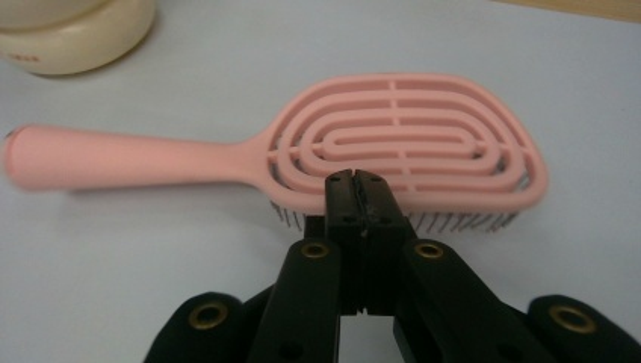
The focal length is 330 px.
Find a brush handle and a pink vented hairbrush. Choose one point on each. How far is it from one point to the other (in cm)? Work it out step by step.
Brush handle: pixel (56, 158), depth ≈ 13.9 cm
Pink vented hairbrush: pixel (419, 129), depth ≈ 13.2 cm
Difference in the image plane ≈ 15.3 cm
Depth difference = 13.9 − 13.2 = 0.7 cm
Distance = √(difference in the image plane² + depth difference²) = √(15.3² + 0.7²) = 15.3 cm
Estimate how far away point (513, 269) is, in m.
0.14
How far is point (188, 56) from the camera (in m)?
0.21
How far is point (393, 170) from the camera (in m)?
0.12
